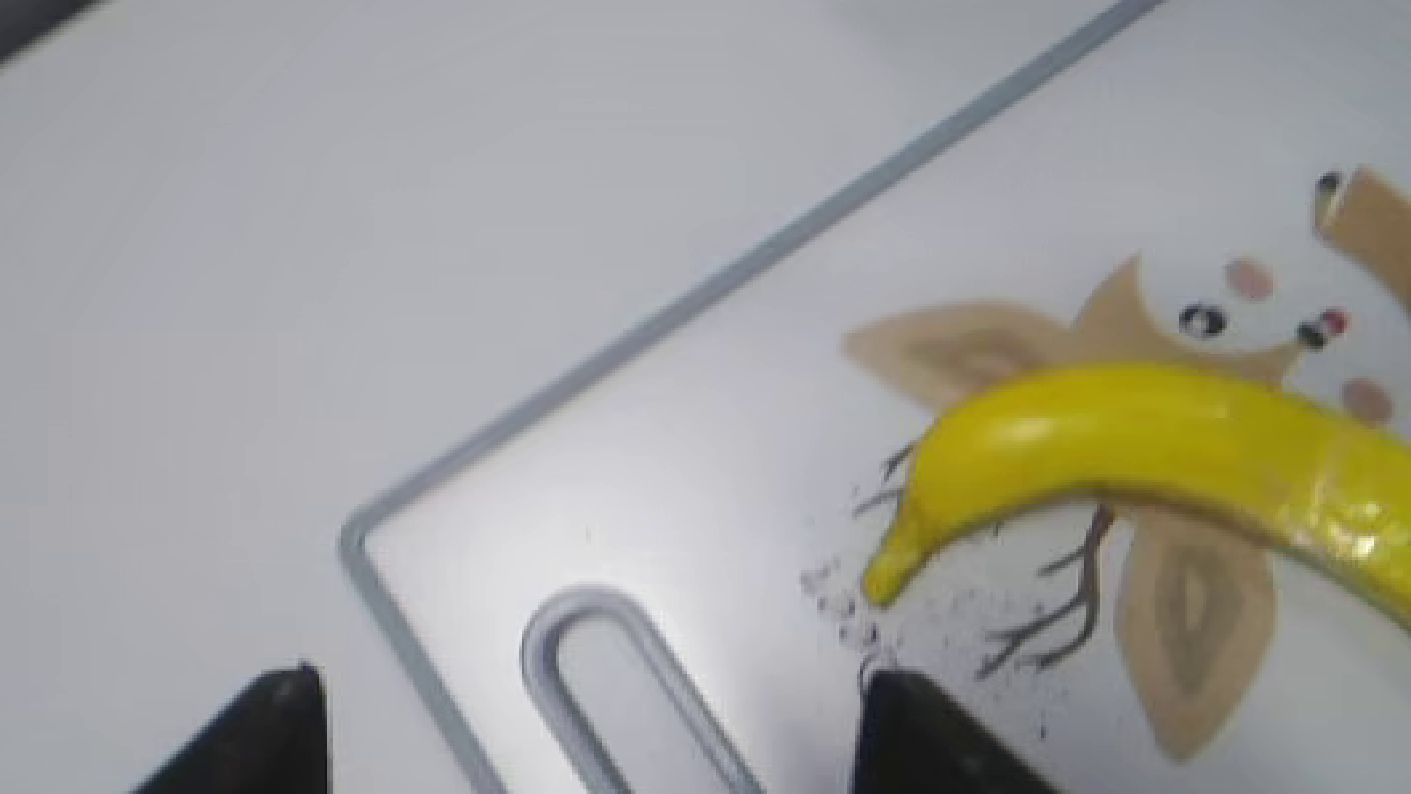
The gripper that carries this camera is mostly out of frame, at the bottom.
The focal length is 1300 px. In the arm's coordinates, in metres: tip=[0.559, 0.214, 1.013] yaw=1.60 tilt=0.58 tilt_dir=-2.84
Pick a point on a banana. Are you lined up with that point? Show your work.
Banana: at (1313, 480)
Spot straight below the gripper: (735, 721)
Error right in the image ≈ 0.139 m
Error up in the image ≈ 0.058 m
Image right, in the arm's axes = (cos(yaw), sin(yaw)) = (cos(1.60), sin(1.60)) = (-0.029, 1.000)
Image up, in the arm's axes = (-sin(yaw), cos(yaw)) = (-1.000, -0.029)
Move = error right × image right + error up × image up = 0.139 × (-0.029, 1.000) + 0.058 × (-1.000, -0.029) = (-0.062, 0.137) m
New position = tip + move = (0.559, 0.214) + (-0.062, 0.137) = (0.497, 0.351) m
Distance to move = √((-0.062)² + 0.137²) = 0.150 m
Lined up (within 0.02 m)? 0.150 ≥ 0.02, so no
